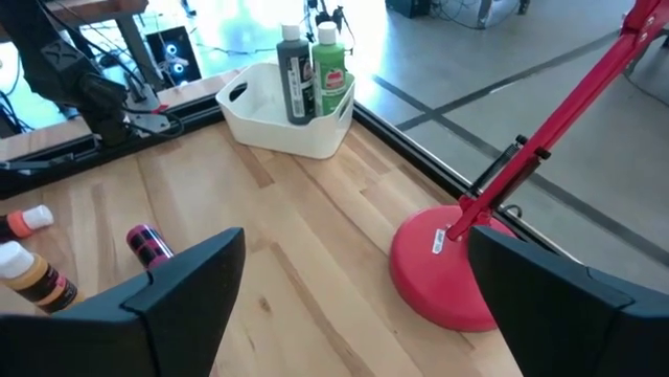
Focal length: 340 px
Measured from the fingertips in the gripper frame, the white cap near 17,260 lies 11.7 inches to the left, 4.5 inches down and 6.5 inches forward.
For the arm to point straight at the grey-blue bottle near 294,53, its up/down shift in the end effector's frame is 2.4 inches up.
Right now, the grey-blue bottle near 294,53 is 17.7 inches from the gripper tips.
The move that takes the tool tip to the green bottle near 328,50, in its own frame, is 0.7 inches to the left, 2.6 inches up and 16.6 inches forward.
